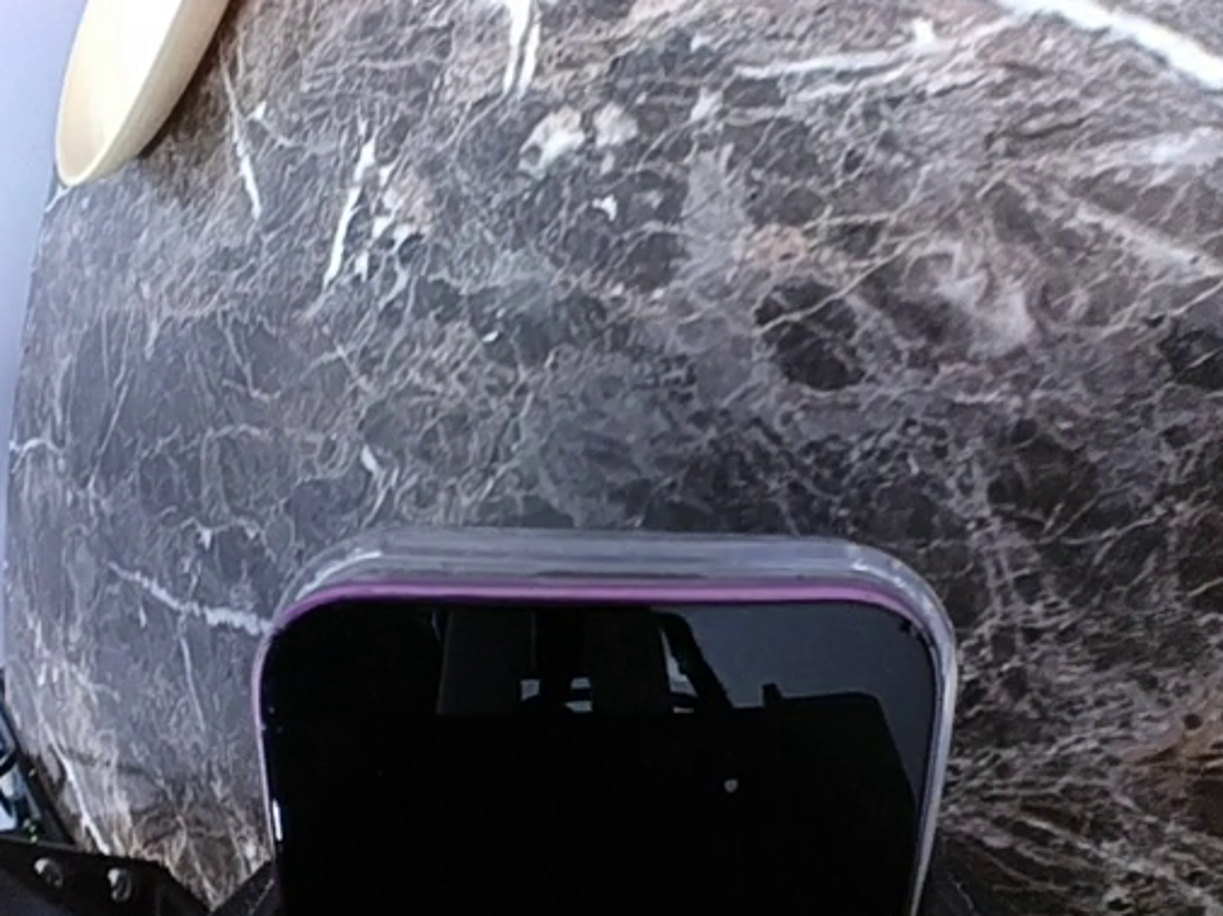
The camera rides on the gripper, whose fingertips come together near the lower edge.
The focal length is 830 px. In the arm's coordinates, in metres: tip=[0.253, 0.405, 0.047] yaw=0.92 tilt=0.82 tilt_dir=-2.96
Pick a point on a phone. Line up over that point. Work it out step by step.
Phone: at (607, 789)
Spot straight below the gripper: (606, 911)
Offset right in the picture ~ 0.011 m
Offset up in the picture ~ 0.021 m
Picture right, in the arm's axes = (cos(yaw), sin(yaw)) = (cos(0.92), sin(0.92)) = (0.606, 0.796)
Picture up, in the arm's axes = (-sin(yaw), cos(yaw)) = (-0.796, 0.606)
Move = offset right * picture right + offset up * picture up = 0.011 * (0.606, 0.796) + 0.021 * (-0.796, 0.606) = (-0.010, 0.021) m
Goal = tip + move = (0.253, 0.405) + (-0.010, 0.021) = (0.243, 0.426) m
Distance to move = sqrt((-0.010)**2 + 0.021**2) = 0.023 m
Lined up already (within 0.02 m)? 0.023 >= 0.02, so no
